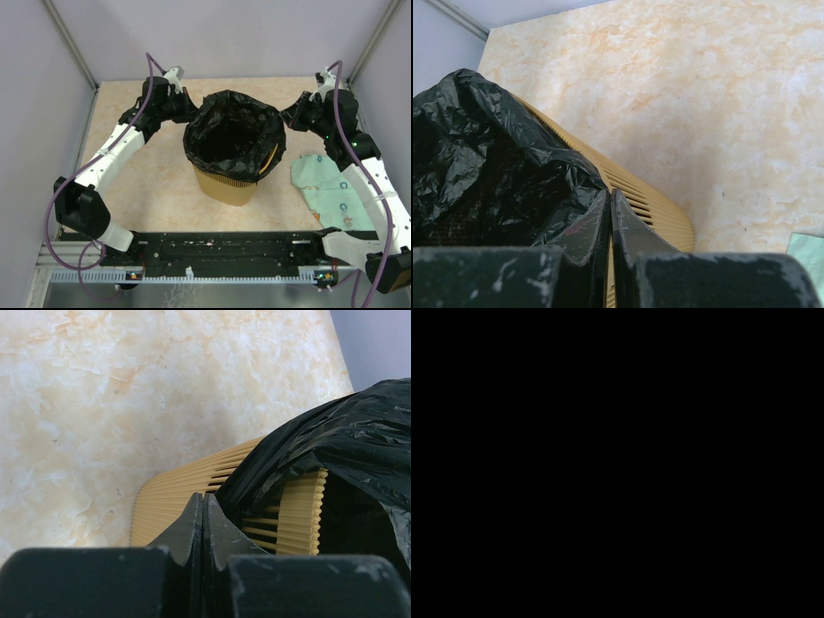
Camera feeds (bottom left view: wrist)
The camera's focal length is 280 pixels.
I need to move sideways to line up with the trash bags located at (390,419), and the move is 7.3 centimetres right.
